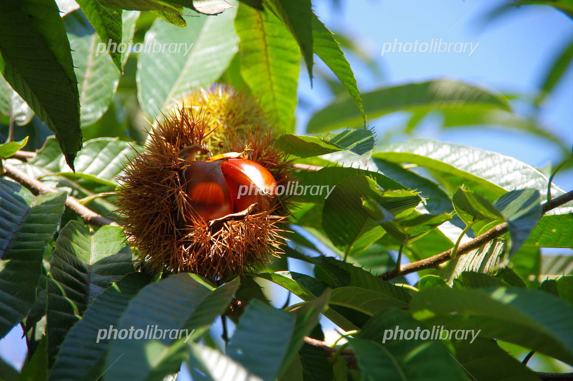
the spiny husk near x=170, y=208 depth estimate:
23.7 cm
the leaf stem near x=459, y=240 depth estimate:
23.9 cm
point x=206, y=211 depth estimate:
23.5 cm
